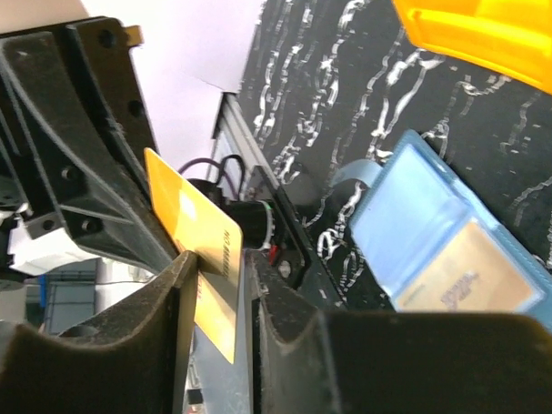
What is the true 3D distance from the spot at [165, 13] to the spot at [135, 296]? It's about 600 millimetres.
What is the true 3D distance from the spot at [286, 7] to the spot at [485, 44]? It's about 370 millimetres.
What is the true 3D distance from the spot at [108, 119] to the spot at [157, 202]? It's about 48 millimetres.
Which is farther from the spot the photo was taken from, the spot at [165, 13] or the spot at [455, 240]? The more distant is the spot at [165, 13].
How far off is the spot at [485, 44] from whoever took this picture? The depth is 213 millimetres.
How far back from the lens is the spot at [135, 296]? About 93 millimetres from the camera.
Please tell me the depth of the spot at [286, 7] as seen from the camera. Approximately 523 millimetres.
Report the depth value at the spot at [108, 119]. Its depth is about 166 millimetres.
